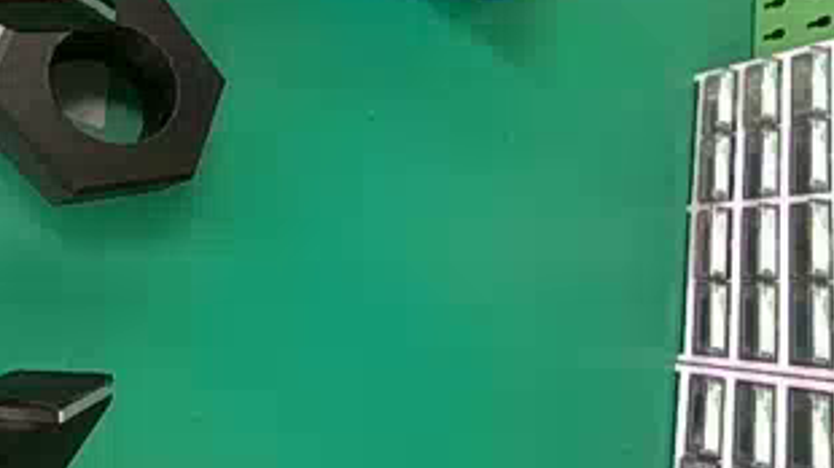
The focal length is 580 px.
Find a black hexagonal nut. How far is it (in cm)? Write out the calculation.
Position in the image: (82, 168)
Endpoints: (1, 148), (209, 58)
Size in the image = sqrt((209 - 1)^2 + (148 - 58)^2) = 227 px
Real size ≈ 9.2 cm
Depth = focal length * real size / size in the image = 580 * 9.2 / 227 = 23.5 cm
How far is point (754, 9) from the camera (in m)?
0.800
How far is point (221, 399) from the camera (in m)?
0.301
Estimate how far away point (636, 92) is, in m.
0.587
